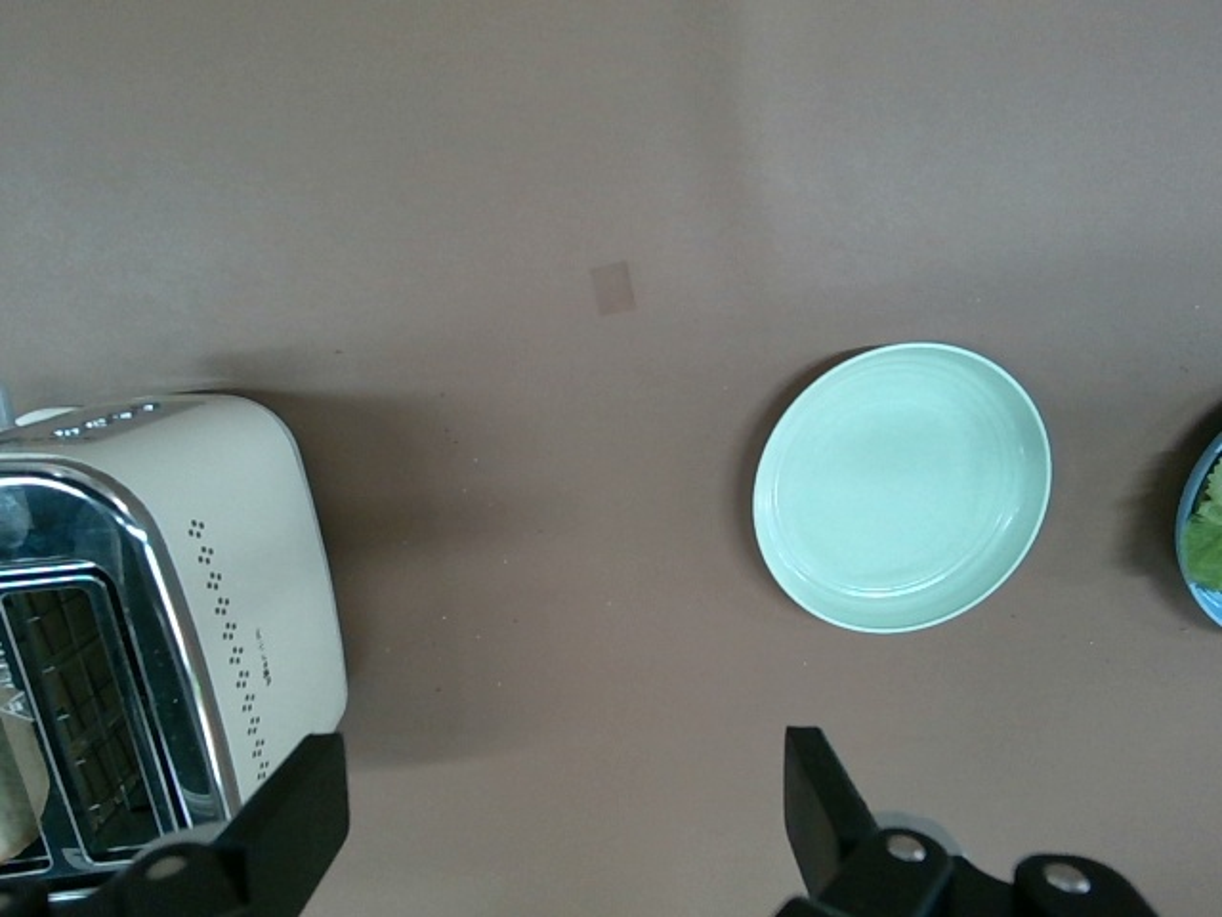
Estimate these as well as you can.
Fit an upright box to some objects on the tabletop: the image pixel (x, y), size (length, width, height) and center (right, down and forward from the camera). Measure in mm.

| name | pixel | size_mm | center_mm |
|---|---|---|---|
| mint green plate | [902, 488] | [194, 191, 20] | [193, 21, 493] |

